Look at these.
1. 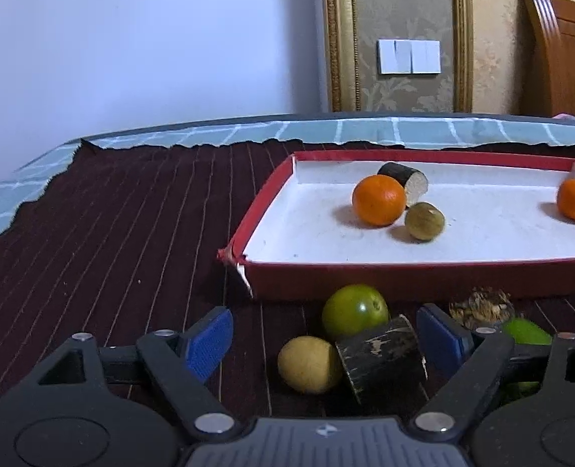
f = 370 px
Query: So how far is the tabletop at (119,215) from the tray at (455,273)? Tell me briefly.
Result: About 32.8 cm apart.
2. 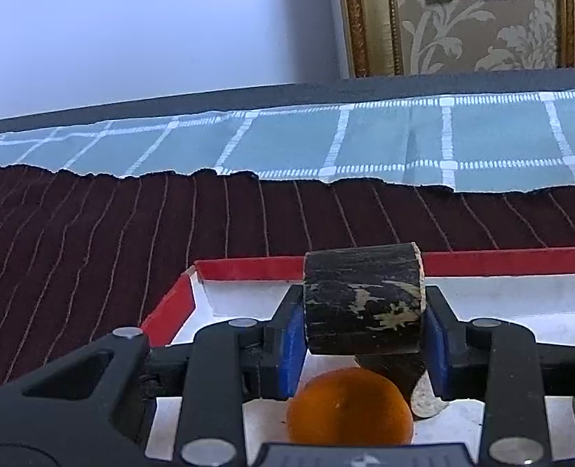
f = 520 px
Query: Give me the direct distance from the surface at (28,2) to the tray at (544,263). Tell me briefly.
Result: Somewhere around 87.7 cm.
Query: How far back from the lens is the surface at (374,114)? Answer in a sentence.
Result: The surface at (374,114) sits about 45.0 cm away.
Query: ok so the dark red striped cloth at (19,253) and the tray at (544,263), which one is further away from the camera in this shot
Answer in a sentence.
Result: The dark red striped cloth is further.
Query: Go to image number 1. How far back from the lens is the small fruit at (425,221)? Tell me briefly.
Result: Maybe 26.4 cm.
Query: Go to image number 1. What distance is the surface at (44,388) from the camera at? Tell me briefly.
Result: Somewhere near 6.5 cm.
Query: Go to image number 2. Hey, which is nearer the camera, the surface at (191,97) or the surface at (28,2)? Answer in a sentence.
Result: The surface at (191,97) is the nearer one.
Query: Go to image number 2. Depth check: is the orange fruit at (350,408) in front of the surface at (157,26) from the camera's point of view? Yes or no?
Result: yes
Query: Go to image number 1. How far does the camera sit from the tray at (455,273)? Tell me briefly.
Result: 19.1 cm.
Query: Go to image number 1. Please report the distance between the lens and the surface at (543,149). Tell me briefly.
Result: Around 42.0 cm.
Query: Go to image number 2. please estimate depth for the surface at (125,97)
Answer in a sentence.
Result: It's about 85.3 cm away.
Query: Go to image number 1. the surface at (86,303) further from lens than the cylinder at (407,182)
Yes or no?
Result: no
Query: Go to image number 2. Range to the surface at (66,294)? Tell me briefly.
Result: 30.6 cm or so.
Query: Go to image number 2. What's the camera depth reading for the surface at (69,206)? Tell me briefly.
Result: 40.0 cm from the camera.
